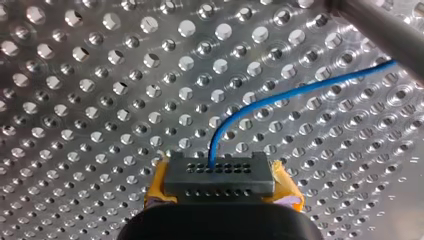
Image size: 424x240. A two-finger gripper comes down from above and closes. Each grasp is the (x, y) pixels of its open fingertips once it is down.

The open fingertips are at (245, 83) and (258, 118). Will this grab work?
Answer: Yes

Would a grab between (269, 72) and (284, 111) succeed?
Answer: Yes

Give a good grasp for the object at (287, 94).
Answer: [[281, 70], [292, 109]]

